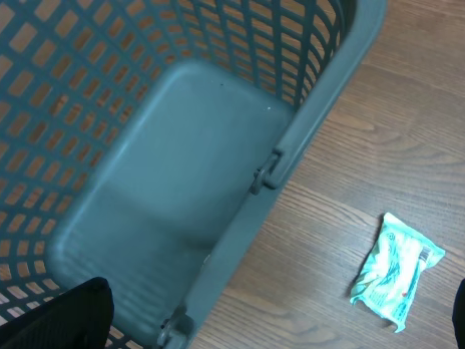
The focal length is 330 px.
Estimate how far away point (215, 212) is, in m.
0.445
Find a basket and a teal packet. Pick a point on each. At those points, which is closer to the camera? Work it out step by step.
Basket: at (142, 105), depth: about 46.6 cm
Teal packet: at (403, 254), depth: about 40.4 cm
Depths: 40.4 < 46.6
Closer: teal packet
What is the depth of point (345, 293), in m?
0.428
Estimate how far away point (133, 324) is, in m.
0.419
